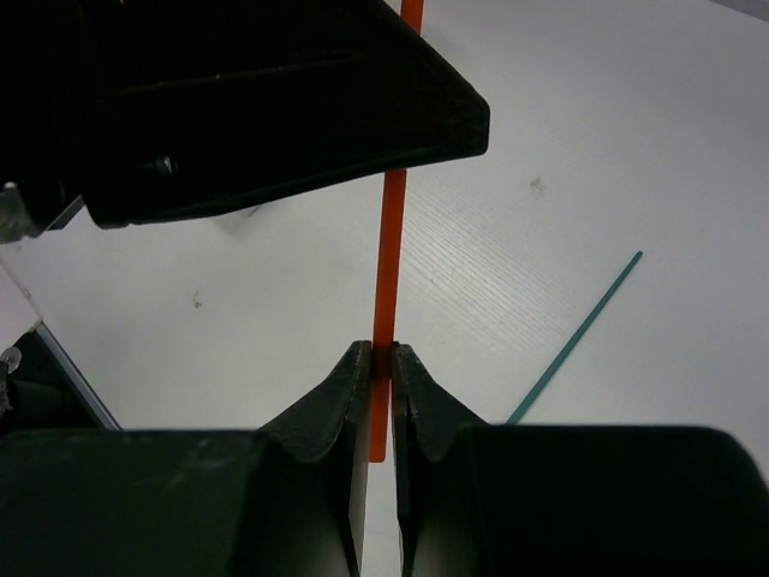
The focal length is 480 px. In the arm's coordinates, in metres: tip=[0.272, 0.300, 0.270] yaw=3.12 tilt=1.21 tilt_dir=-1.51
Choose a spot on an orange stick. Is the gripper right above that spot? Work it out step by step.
Orange stick: at (393, 198)
Where the gripper would land: (380, 352)
Gap right in the picture ~ 0.010 m
Gap up in the picture ~ 0.037 m
Picture right, in the arm's axes = (cos(yaw), sin(yaw)) = (cos(3.12), sin(3.12)) = (-1.000, 0.022)
Picture up, in the arm's axes = (-sin(yaw), cos(yaw)) = (-0.022, -1.000)
Move = gap right * picture right + gap up * picture up = 0.010 * (-1.000, 0.022) + 0.037 * (-0.022, -1.000) = (-0.011, -0.037) m
Goal = tip + move = (0.272, 0.300) + (-0.011, -0.037) = (0.261, 0.263) m
Length of the move = sqrt((-0.011)**2 + (-0.037)**2) = 0.039 m
Lined up (within 0.02 m)? 0.039 >= 0.02, so no
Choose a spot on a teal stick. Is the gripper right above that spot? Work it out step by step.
Teal stick: at (578, 335)
Where the gripper would land: (380, 352)
Gap right in the picture ~ 0.106 m
Gap up in the picture ~ 0.063 m
Picture right, in the arm's axes = (cos(yaw), sin(yaw)) = (cos(3.12), sin(3.12)) = (-1.000, 0.022)
Picture up, in the arm's axes = (-sin(yaw), cos(yaw)) = (-0.022, -1.000)
Move = gap right * picture right + gap up * picture up = 0.106 * (-1.000, 0.022) + 0.063 * (-0.022, -1.000) = (-0.107, -0.061) m
Goal = tip + move = (0.272, 0.300) + (-0.107, -0.061) = (0.165, 0.239) m
Length of the move = sqrt((-0.107)**2 + (-0.061)**2) = 0.123 m
Lined up (within 0.02 m)? 0.123 >= 0.02, so no
